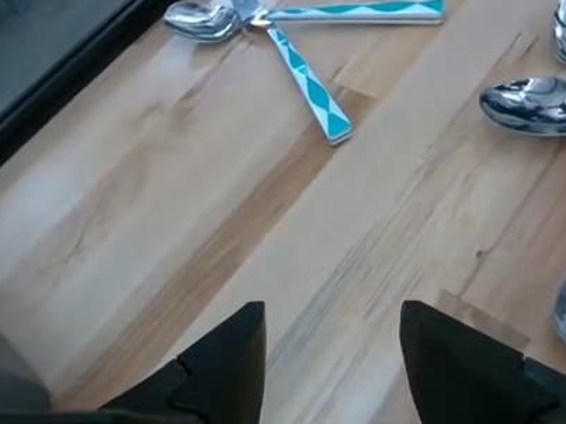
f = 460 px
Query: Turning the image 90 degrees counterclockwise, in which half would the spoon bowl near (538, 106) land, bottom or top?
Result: top
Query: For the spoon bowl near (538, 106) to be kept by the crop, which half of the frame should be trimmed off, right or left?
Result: left
